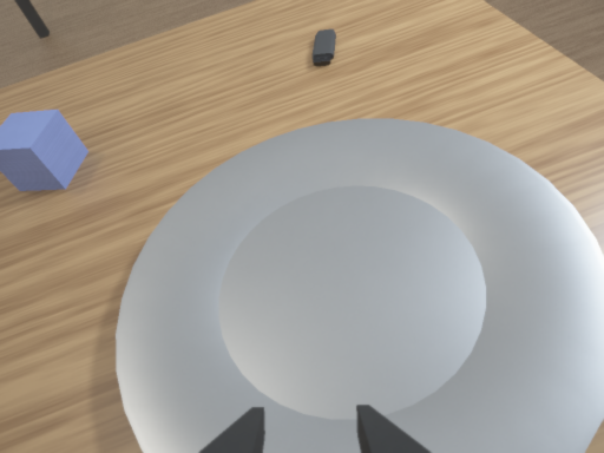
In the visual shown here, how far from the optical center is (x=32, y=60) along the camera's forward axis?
2.09m

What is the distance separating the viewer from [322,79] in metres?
0.35

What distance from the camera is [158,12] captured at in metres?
2.16

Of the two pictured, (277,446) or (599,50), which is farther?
(599,50)

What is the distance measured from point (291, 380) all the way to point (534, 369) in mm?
100

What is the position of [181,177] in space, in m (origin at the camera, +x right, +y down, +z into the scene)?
(-0.082, -0.033, 0.308)

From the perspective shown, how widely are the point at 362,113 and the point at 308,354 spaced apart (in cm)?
17.8

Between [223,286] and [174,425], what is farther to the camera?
[223,286]

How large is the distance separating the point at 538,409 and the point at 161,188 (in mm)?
248

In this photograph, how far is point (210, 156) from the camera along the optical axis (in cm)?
31.7

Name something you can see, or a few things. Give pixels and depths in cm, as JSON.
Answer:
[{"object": "plate", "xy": [367, 299], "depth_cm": 21.9}, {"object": "plug", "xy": [323, 47], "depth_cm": 36.4}, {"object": "cube", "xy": [39, 150], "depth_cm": 30.2}]

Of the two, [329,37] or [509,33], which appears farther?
[329,37]

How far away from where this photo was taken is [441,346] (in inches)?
7.81

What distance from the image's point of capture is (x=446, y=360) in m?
0.19

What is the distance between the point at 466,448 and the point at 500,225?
0.11 metres

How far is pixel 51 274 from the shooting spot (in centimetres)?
27.5

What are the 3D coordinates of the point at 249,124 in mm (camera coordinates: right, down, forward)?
(-38, -75, 331)

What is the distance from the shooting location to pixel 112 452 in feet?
0.66
